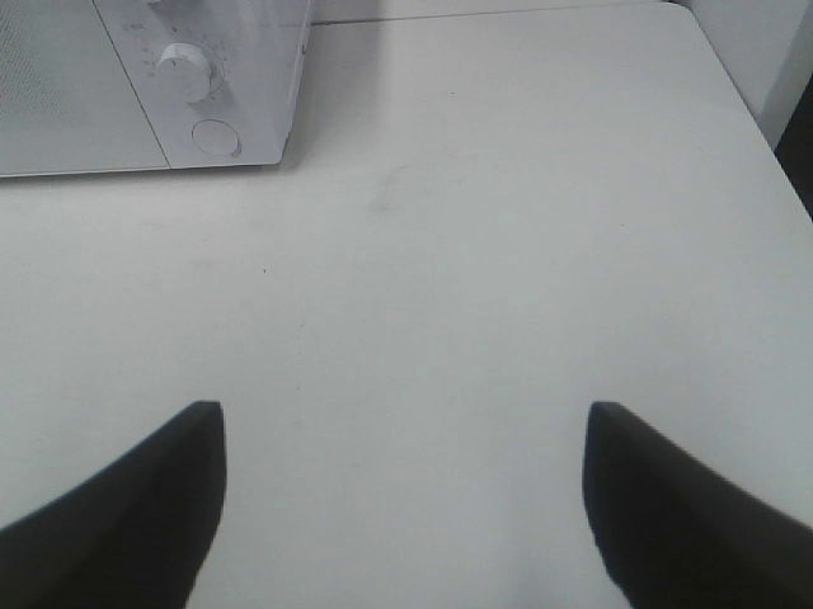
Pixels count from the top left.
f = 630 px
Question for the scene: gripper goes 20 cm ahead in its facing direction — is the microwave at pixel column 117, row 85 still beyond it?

Yes

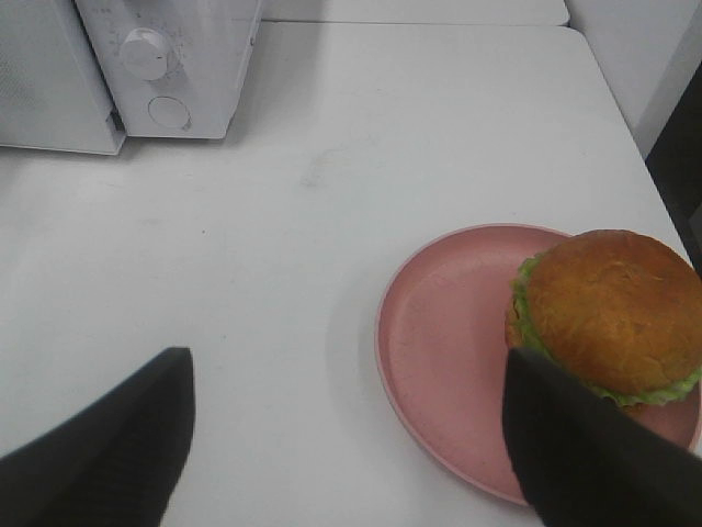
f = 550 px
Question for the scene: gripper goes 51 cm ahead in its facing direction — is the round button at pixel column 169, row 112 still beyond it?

No

